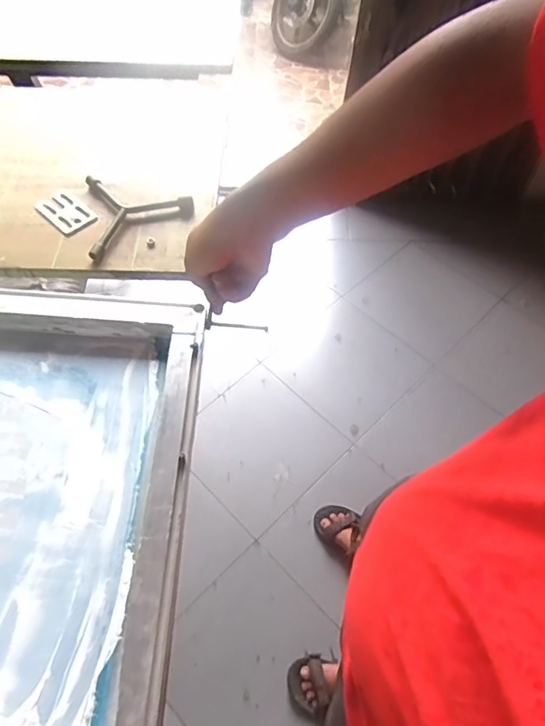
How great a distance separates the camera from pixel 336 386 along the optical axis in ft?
5.315

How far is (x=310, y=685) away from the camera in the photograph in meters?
1.173

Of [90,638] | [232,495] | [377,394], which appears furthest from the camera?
[377,394]

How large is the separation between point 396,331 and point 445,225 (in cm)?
52.1

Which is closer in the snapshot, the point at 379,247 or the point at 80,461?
the point at 80,461

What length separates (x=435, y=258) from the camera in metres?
1.768

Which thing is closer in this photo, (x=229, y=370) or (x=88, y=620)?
(x=88, y=620)

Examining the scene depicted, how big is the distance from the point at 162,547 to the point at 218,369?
1.209 meters

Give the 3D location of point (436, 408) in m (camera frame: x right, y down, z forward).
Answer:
(0.481, 0.135, 1.500)

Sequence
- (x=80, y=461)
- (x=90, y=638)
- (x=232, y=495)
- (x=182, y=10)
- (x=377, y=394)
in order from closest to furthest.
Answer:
(x=90, y=638) → (x=80, y=461) → (x=182, y=10) → (x=232, y=495) → (x=377, y=394)

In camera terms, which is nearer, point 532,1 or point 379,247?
point 532,1

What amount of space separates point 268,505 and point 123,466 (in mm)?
957

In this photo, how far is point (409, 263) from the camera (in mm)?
1731

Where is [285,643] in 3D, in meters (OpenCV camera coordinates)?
(0.030, 0.679, 1.226)

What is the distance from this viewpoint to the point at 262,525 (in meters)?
1.380

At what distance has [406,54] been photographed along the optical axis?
1.113 feet

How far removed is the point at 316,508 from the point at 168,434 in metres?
0.994

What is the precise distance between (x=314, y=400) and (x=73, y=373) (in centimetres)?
110.0

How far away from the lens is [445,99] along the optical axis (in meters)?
0.354

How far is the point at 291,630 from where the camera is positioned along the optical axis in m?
1.246

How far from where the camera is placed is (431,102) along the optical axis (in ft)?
1.177

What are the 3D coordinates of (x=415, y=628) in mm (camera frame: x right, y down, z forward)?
(82, 153, 293)

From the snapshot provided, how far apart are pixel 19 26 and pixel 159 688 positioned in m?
1.257
